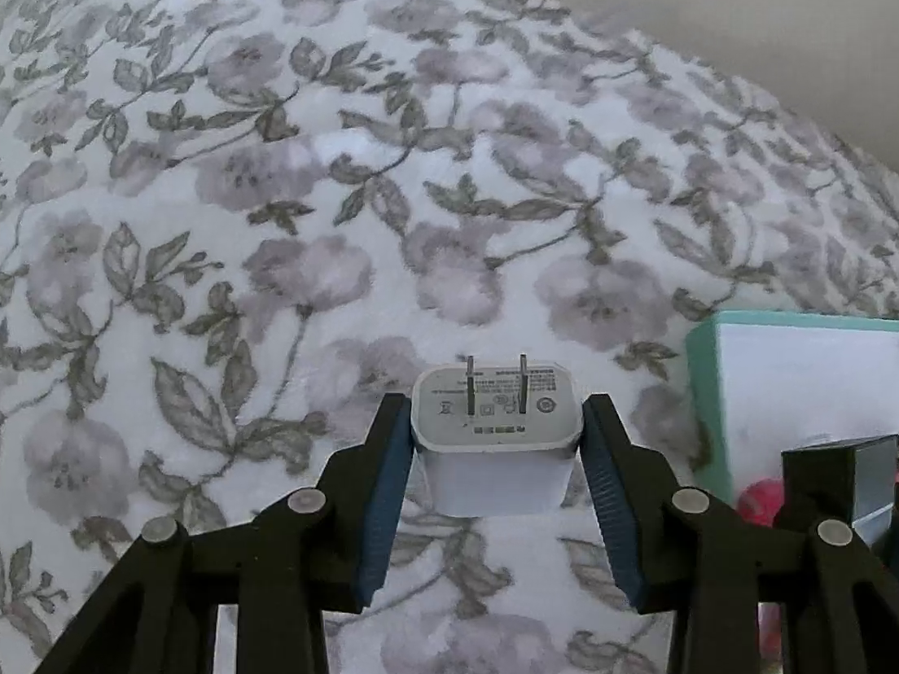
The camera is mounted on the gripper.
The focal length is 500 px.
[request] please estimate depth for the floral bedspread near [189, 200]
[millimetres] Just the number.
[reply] 239
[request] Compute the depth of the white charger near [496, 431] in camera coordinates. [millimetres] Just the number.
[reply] 100
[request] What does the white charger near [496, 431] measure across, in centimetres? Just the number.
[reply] 3.5
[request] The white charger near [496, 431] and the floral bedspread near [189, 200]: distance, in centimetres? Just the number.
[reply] 23.1
